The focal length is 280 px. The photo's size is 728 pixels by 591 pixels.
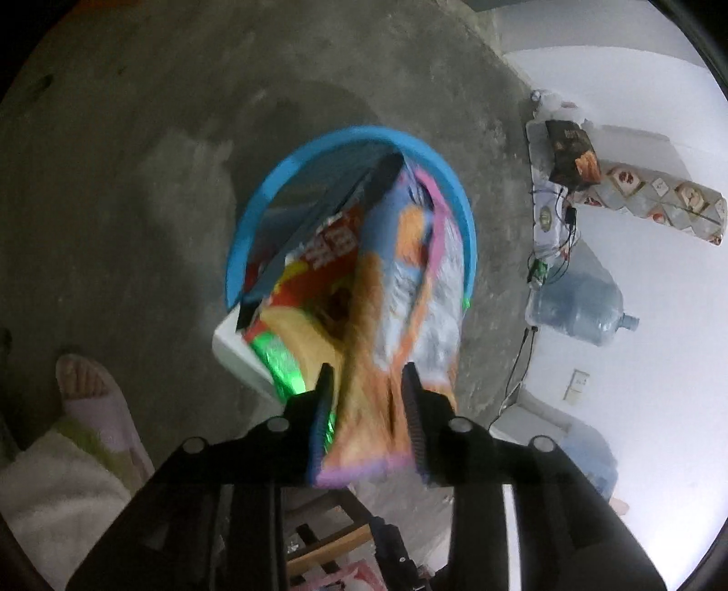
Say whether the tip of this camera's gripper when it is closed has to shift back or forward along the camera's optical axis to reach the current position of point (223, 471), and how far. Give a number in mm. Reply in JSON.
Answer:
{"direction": "back", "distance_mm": 72}

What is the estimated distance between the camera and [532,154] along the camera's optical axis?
0.691 meters

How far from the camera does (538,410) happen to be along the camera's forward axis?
122.2 centimetres

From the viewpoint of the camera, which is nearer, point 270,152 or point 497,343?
point 270,152

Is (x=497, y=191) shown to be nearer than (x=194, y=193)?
No

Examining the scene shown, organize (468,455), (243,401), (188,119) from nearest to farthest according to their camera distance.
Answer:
(468,455) → (188,119) → (243,401)

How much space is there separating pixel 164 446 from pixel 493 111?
100.8 centimetres

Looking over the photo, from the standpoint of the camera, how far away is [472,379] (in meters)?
0.828

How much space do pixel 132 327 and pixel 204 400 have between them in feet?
0.498

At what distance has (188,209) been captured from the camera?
10.53 inches

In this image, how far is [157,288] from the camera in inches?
10.58

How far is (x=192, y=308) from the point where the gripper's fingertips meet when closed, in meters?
0.283

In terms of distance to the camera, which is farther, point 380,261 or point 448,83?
point 448,83

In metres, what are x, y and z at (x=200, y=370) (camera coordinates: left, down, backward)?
(0.230, 0.088, -0.330)

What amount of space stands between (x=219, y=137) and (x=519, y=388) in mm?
1569

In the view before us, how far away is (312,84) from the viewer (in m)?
0.297

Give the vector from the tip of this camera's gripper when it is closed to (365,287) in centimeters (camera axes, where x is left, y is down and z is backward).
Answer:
(0.1, -4.4, -0.9)

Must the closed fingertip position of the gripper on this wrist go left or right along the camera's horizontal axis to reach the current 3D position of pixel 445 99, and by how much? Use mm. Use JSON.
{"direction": "right", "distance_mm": 160}

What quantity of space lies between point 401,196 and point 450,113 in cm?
48.1

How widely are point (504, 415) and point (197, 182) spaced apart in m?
1.514

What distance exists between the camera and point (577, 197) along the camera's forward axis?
0.779 meters

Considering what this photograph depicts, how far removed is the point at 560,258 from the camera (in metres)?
0.872

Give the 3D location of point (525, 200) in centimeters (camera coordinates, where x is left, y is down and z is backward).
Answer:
(-50.8, -34.2, -74.6)

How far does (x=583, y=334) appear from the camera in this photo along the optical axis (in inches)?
33.75

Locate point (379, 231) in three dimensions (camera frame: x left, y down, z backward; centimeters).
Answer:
(-0.6, -4.0, -14.3)

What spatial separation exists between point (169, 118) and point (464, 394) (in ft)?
3.196

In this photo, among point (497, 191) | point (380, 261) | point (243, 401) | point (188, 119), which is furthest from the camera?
point (497, 191)
